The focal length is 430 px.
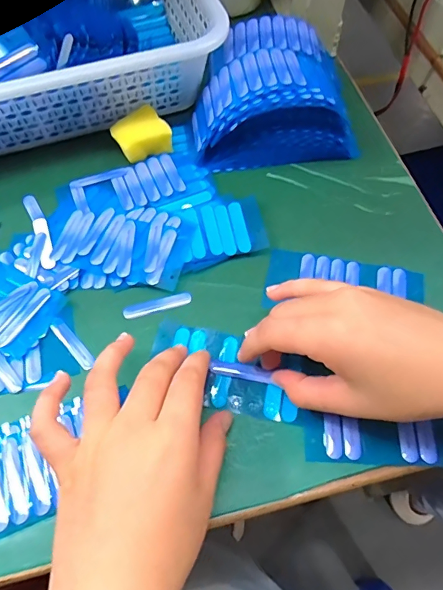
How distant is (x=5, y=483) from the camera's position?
0.265 metres

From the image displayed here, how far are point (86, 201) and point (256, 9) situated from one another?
0.339 metres

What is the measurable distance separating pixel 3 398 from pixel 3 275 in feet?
0.323

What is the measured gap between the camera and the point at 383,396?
225 mm

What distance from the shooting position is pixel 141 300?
1.070 feet

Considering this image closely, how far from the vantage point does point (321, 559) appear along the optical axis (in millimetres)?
886

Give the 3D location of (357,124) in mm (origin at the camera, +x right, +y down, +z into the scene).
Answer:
(132, -165, 420)

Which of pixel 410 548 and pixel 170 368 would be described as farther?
pixel 410 548

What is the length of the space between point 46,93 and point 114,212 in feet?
0.355

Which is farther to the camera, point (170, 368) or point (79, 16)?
point (79, 16)

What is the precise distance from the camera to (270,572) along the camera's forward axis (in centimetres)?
85.2

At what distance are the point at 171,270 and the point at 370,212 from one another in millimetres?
177

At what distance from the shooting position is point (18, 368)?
30.2 cm

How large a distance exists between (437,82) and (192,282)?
384mm

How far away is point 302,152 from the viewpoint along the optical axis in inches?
15.33

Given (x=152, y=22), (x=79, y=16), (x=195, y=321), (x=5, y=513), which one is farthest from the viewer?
(x=152, y=22)

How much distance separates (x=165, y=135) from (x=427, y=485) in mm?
795

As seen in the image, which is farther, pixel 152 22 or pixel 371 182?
pixel 152 22

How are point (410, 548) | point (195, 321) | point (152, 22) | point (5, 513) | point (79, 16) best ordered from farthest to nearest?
1. point (410, 548)
2. point (152, 22)
3. point (79, 16)
4. point (195, 321)
5. point (5, 513)

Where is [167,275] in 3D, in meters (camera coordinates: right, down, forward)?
(-0.041, -0.015, 0.332)

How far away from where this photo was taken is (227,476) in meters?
0.267

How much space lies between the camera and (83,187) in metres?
0.380

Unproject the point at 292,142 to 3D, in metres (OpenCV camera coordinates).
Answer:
(0.062, -0.134, 0.379)
